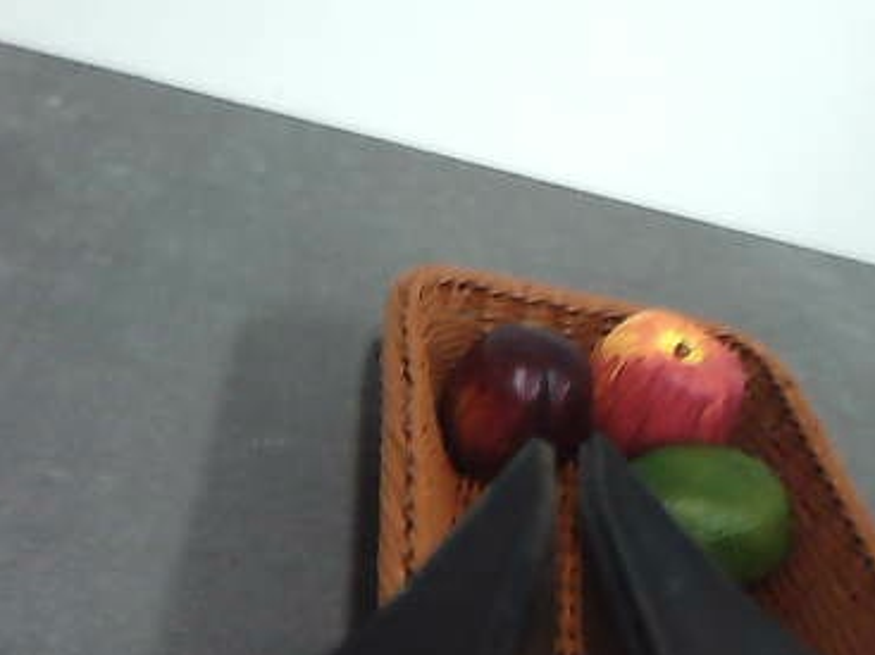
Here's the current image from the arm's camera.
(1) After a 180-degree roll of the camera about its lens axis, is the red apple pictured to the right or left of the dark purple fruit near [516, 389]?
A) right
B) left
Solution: B) left
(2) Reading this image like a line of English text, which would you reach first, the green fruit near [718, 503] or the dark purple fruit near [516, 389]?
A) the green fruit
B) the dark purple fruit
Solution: B) the dark purple fruit
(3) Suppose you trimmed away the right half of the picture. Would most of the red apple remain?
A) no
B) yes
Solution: A) no
